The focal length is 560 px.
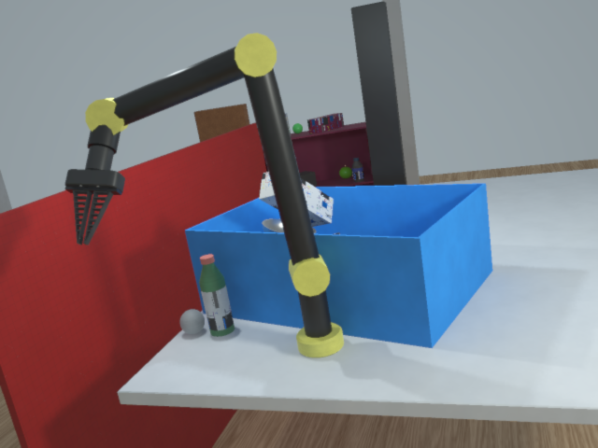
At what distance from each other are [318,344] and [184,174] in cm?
101.1

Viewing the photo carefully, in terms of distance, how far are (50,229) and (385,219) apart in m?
0.829

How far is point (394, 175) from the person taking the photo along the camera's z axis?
8.352 feet

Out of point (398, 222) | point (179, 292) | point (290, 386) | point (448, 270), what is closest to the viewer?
point (290, 386)

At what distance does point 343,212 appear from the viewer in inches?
61.54

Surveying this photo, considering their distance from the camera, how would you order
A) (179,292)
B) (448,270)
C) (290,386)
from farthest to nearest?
1. (179,292)
2. (448,270)
3. (290,386)

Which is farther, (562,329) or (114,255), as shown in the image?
(114,255)

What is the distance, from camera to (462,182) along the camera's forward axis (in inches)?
90.87

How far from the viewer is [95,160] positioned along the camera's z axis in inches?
41.80

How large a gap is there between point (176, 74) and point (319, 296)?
49.3 centimetres

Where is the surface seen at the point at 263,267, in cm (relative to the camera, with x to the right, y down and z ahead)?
(-8.0, 9.6, 124.9)

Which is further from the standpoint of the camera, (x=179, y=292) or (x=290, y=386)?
(x=179, y=292)

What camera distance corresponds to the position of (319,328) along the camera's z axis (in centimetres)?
110.4

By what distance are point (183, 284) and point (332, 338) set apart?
882 millimetres

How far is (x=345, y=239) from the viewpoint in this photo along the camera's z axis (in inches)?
43.40

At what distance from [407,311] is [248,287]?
1.289ft

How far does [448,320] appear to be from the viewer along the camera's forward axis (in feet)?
3.720

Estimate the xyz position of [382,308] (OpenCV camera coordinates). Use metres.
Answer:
(0.163, 0.165, 1.103)

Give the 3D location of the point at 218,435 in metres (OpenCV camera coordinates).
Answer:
(-0.287, 0.752, 2.008)

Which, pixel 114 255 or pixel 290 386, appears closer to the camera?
pixel 290 386

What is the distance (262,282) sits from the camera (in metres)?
1.265

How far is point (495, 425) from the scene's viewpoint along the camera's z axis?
1834 mm

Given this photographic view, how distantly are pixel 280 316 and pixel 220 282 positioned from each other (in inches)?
6.08
